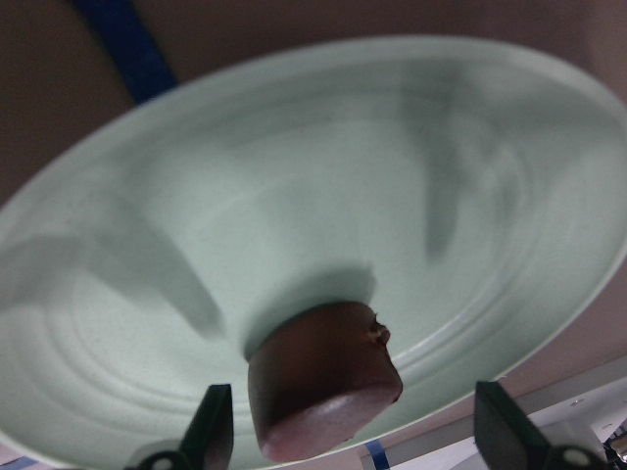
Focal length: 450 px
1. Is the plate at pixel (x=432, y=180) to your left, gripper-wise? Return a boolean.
false
